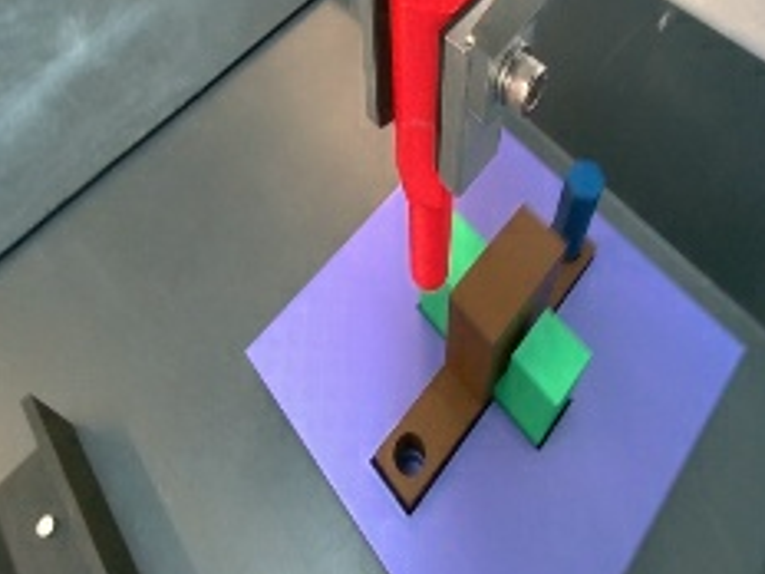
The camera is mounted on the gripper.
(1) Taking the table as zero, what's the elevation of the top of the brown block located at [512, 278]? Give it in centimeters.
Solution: 13.2 cm.
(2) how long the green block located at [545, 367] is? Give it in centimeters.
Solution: 5.6 cm.
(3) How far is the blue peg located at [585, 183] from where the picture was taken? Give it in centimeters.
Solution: 30.1 cm.
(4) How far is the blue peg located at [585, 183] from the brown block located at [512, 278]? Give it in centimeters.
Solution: 7.5 cm.
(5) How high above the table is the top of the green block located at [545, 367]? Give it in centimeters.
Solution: 10.7 cm.
